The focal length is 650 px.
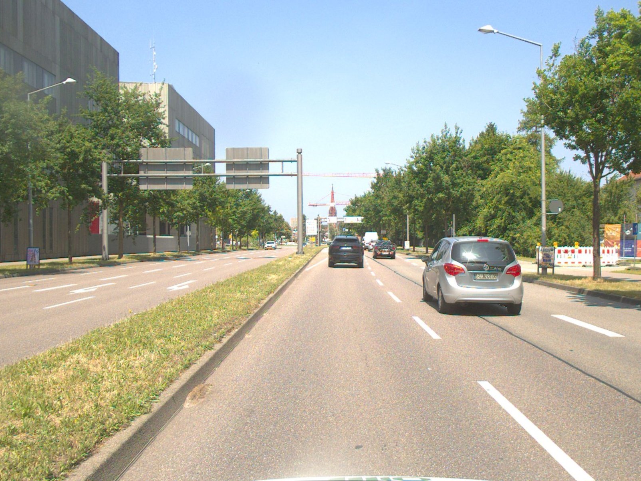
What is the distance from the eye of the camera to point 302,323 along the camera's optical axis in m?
11.6

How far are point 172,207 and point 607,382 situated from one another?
2328 inches

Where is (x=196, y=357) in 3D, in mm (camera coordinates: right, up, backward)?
(-1354, -1221, -7133)

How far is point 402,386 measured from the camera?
22.1 ft

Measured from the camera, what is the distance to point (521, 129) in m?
77.9

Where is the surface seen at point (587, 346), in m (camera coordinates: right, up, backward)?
(3.87, -1.47, -9.26)

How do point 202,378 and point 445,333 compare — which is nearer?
point 202,378

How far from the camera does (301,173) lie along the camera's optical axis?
1938 inches

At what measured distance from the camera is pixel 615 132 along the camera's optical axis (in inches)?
854

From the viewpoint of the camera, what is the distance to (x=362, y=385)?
683 cm

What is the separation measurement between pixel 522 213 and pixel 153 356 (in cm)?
5816

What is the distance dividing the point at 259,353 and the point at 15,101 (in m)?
28.5

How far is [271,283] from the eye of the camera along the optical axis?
18.1m

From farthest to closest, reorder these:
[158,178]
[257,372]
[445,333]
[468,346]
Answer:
[158,178] → [445,333] → [468,346] → [257,372]

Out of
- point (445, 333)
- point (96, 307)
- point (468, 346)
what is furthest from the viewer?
point (96, 307)

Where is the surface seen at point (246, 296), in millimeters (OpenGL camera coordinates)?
(-1600, -1161, -14161)

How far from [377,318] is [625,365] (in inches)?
208

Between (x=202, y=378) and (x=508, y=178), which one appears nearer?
(x=202, y=378)

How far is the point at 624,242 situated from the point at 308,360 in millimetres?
43411

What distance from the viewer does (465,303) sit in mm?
12742

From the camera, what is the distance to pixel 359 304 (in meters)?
15.0

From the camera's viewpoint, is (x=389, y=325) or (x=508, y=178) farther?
(x=508, y=178)

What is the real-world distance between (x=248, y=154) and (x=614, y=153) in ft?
105
